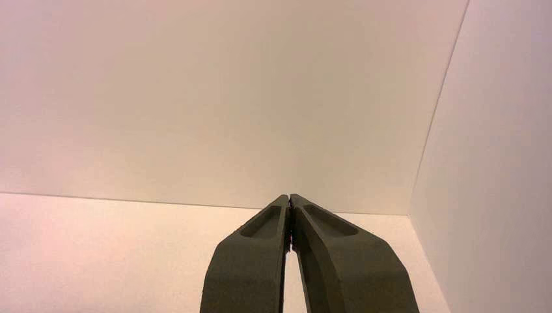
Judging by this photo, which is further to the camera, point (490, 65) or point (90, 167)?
point (90, 167)

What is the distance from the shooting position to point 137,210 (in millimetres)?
633

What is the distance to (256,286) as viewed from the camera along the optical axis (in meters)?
0.07

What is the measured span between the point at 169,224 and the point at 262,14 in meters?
0.46

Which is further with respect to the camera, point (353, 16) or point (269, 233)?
point (353, 16)

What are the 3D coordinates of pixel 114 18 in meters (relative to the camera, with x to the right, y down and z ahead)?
(-0.265, -0.226, 0.454)

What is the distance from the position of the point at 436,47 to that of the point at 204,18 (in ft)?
1.25

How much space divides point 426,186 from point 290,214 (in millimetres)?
492

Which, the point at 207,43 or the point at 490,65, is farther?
the point at 207,43

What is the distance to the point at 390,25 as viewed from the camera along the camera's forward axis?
0.44m

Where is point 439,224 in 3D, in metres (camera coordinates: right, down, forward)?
(0.293, 0.124, 0.488)

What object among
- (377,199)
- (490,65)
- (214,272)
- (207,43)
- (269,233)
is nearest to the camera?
(214,272)

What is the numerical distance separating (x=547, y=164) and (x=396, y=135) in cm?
23.0

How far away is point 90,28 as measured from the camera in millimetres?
463

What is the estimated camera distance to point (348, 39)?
1.482 feet

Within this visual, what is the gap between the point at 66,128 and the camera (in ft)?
1.81

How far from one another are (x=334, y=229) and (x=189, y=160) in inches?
20.37

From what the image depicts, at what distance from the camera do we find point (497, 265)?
0.37m

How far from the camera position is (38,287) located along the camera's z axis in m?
0.50

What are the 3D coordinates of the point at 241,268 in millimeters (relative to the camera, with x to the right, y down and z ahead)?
(-9, 30, 72)

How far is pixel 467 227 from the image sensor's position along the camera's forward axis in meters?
0.42

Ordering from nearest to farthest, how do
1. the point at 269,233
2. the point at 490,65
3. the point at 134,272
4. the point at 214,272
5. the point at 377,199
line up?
the point at 214,272
the point at 269,233
the point at 490,65
the point at 134,272
the point at 377,199

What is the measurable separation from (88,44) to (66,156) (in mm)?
254
